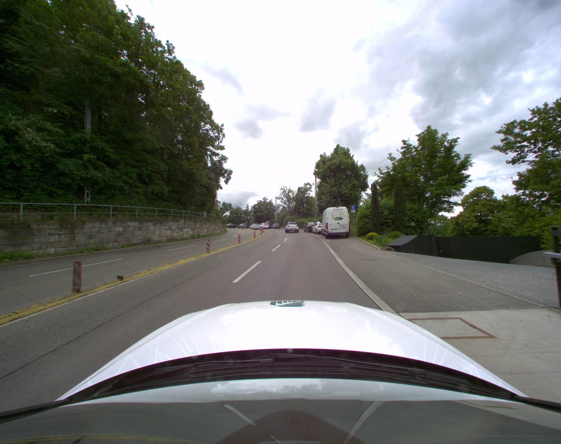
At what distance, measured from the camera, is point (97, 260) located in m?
8.97

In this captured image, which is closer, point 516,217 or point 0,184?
point 0,184

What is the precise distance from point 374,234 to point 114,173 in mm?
17617

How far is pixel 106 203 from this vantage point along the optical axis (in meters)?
14.2

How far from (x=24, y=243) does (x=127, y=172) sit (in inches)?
306

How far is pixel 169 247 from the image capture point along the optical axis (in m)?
14.3

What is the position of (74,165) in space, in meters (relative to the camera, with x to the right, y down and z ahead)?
(-11.32, -2.94, 11.31)

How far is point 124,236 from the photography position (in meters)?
13.6

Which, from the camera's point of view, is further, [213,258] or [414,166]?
[414,166]

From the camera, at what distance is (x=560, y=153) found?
16.7 metres

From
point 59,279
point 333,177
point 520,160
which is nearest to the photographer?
point 59,279

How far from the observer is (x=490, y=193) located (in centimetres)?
2936

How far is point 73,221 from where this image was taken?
1203 cm

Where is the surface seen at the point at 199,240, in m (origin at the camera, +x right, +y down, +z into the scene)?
(-8.24, 1.90, 20.30)

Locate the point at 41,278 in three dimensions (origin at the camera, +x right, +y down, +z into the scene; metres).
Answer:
(-6.86, 1.62, 5.94)

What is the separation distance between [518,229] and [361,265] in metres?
19.7

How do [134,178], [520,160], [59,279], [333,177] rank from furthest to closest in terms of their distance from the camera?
[333,177], [520,160], [134,178], [59,279]

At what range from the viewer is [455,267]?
21.2 feet

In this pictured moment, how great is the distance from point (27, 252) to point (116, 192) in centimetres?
701

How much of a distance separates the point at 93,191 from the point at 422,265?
18.0 metres

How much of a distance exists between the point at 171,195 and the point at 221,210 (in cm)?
3134

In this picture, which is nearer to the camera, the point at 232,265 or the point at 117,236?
the point at 232,265

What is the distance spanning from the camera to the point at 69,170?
11169 millimetres
